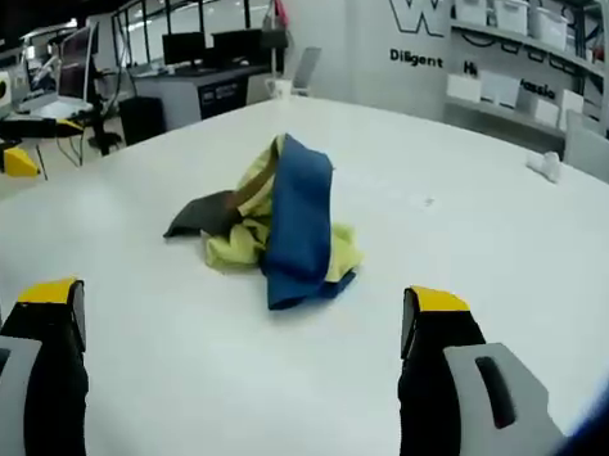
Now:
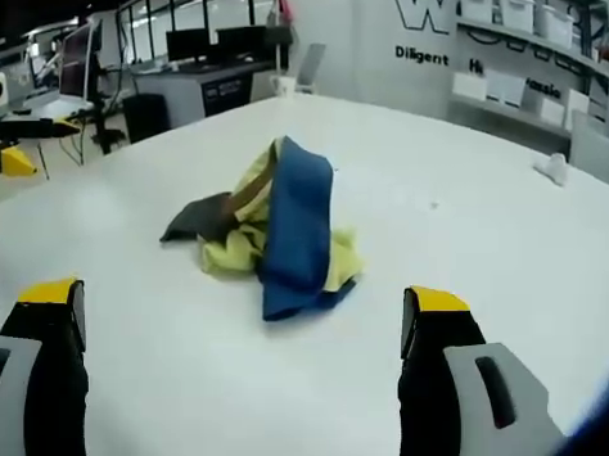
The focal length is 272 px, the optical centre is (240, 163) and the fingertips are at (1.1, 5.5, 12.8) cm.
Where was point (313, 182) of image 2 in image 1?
[314, 178]
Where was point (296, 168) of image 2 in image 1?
[297, 164]
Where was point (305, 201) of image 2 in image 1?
[307, 195]
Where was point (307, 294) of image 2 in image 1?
[310, 284]
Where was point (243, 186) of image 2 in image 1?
[245, 182]
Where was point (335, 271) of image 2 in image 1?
[336, 263]
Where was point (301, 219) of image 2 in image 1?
[303, 212]
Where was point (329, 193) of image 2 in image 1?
[329, 189]
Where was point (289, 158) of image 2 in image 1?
[290, 154]
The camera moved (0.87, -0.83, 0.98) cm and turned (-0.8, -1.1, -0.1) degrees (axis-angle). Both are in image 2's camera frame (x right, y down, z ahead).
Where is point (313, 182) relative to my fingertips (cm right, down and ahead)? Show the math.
In image 1: (314, 178)
Lens distortion: small
Without the rotation = (314, 178) rotated by (0.8, 1.1, 0.1) degrees = (320, 174)
Shift in y = 174 - 182 = -8 px, too small to triangulate
Depth ≈ 25.9 cm
Right of the camera ≈ 7.2 cm
Down from the camera ≈ 1.8 cm
Offset = (right, down, depth) - fingertips = (7.2, 1.8, 25.9) - (1.1, 5.5, 12.8) = (6.1, -3.7, 13.1) cm
Would closing now pinch that exact spot? no
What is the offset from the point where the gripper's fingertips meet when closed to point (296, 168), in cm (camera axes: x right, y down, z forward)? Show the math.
In image 1: (297, 164)
Lens distortion: small
Without the rotation = (297, 164) rotated by (0.8, 1.1, 0.1) degrees = (302, 160)
Shift in y = 160 - 168 = -8 px, too small to triangulate
Depth ≈ 26.1 cm
Right of the camera = (x - centre x) × depth / focal length = (296 - 240) × 26.1 / 272 = 5.4 cm
Down from the camera = (y - centre y) × depth / focal length = (168 - 163) × 26.1 / 272 = 0.5 cm
Offset = (right, down, depth) - fingertips = (5.4, 0.5, 26.1) - (1.1, 5.5, 12.8) = (4.3, -5.0, 13.3) cm
Would closing now pinch that exact spot? no
